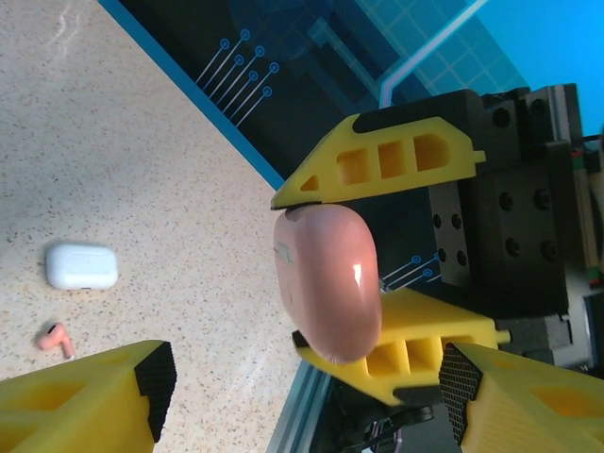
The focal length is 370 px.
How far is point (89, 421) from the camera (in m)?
0.060
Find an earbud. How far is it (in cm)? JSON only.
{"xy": [55, 337], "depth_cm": 29.5}
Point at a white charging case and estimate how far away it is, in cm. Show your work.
Pixel: (76, 266)
Opposite edges: (82, 243), (82, 289)
Apparent size = 289 − 243 = 46 px
Physical size ≈ 4.3 cm
Distance = focal length × physical size / apparent size = 370 × 4.3 / 46 = 34.6 cm
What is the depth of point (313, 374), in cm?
49.2
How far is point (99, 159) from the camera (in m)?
0.436
